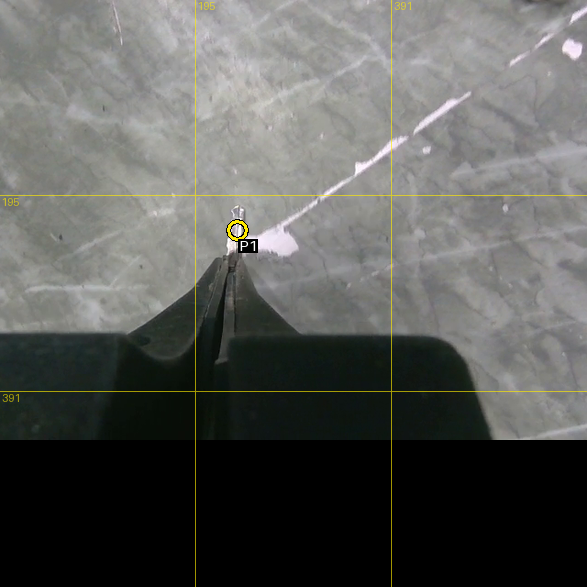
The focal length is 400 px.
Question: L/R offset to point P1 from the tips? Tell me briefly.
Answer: Just about 0.3 cm to the right.

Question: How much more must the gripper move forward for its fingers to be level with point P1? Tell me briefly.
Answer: 1.5 cm more.

